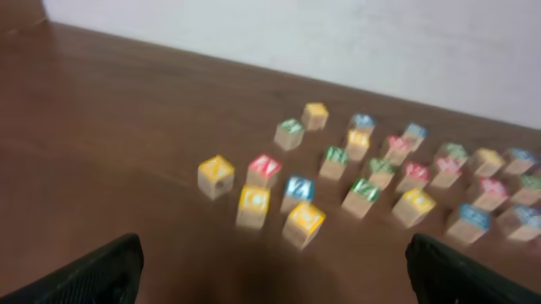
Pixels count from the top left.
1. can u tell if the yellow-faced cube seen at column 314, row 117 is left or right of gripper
right
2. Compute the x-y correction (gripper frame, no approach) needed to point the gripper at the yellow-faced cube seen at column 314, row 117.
right by 0.066 meters, then down by 0.070 meters
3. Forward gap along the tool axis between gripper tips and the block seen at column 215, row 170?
roughly 0.197 meters
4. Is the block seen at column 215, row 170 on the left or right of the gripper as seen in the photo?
left
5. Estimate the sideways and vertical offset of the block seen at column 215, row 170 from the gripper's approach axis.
left by 0.064 meters, then down by 0.081 meters
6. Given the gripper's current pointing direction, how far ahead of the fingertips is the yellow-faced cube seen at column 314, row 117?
roughly 0.342 meters
